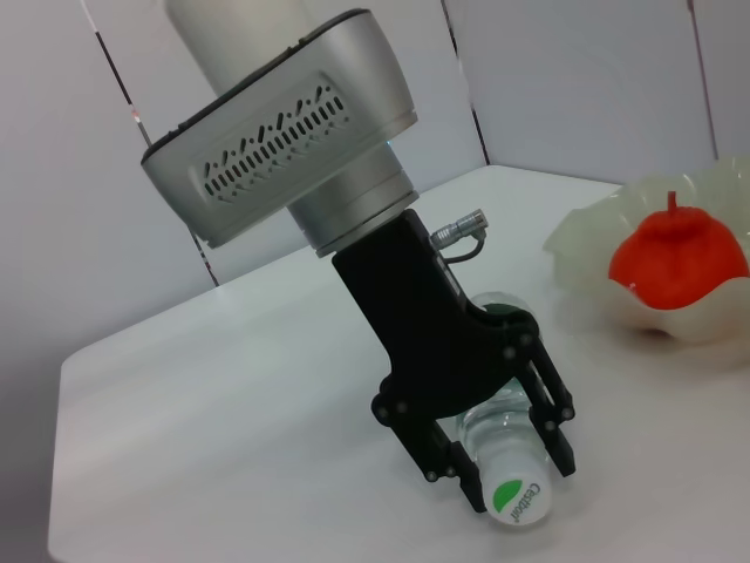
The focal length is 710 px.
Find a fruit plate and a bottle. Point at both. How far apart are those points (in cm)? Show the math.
Fruit plate: pixel (584, 241), depth ≈ 54.9 cm
Bottle: pixel (498, 436), depth ≈ 36.1 cm
Gap in the image plane ≈ 14.7 cm
Depth gap = 54.9 − 36.1 = 18.8 cm
Straight-line distance = √(gap in the image plane² + depth gap²) = √(14.7² + 18.8²) = 23.9 cm
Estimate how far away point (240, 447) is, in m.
0.532
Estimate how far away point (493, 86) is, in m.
0.900
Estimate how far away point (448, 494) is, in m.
0.408
